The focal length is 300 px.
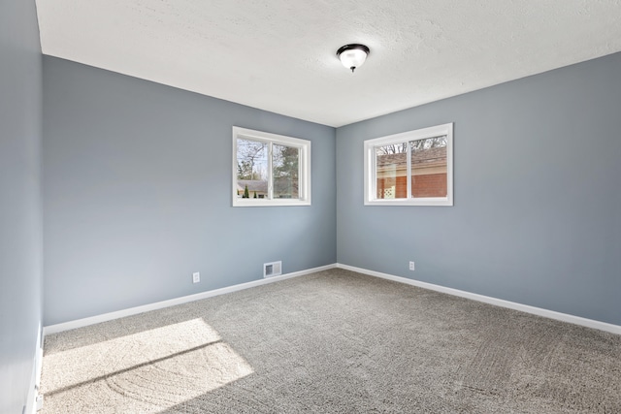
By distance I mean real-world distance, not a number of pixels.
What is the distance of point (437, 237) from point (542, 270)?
1.16 m

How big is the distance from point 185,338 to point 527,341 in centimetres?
292

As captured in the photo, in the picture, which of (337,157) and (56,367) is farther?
(337,157)

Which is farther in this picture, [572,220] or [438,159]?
[438,159]

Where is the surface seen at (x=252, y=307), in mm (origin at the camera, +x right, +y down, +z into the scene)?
(-645, 1127, 3334)

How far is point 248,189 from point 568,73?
149 inches

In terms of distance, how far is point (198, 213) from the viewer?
3.61 meters

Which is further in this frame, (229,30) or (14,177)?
(229,30)

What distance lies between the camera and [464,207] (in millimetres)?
3697

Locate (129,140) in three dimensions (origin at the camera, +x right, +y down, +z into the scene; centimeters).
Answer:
(-187, -69, 309)

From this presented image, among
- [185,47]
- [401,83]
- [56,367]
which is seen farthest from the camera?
[401,83]

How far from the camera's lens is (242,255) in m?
4.03

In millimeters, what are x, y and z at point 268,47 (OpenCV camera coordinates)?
(-364, -1371, 2572)

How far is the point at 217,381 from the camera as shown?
199 cm

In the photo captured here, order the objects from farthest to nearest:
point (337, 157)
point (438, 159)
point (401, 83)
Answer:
point (337, 157) > point (438, 159) > point (401, 83)

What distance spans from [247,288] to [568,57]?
4271 millimetres

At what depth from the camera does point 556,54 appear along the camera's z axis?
8.87 feet

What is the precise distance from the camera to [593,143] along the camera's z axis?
278 cm

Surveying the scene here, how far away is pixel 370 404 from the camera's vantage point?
1.76m

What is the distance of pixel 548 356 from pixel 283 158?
380 centimetres

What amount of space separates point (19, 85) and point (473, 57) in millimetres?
3265

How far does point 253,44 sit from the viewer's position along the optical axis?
8.22 feet

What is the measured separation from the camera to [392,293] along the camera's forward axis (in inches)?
152
